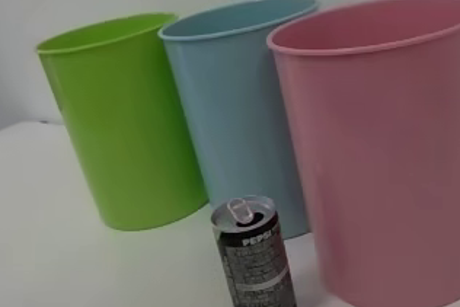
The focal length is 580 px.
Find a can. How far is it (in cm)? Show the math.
Pixel: (256, 265)
Edges: (225, 273), (287, 257)
Span in the image = √((287 − 225)² + (273 − 257)²) = 64 px
Real span ≈ 5.0 cm
Depth = focal length × real span / span in the image = 580 × 5.0 / 64 = 45.3 cm
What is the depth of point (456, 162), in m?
0.415
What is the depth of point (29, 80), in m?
1.075
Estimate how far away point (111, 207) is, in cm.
67.7
